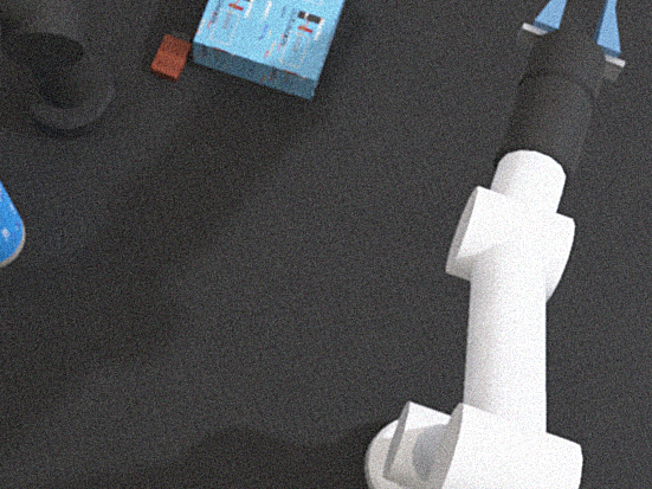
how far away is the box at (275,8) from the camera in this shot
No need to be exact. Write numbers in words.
One hundred eight centimetres.
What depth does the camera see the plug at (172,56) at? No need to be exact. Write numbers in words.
One hundred ten centimetres.
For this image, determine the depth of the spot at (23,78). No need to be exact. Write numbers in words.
One hundred five centimetres.
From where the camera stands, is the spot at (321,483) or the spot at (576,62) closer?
The spot at (576,62).
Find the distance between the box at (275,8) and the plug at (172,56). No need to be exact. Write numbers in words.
Eleven centimetres.
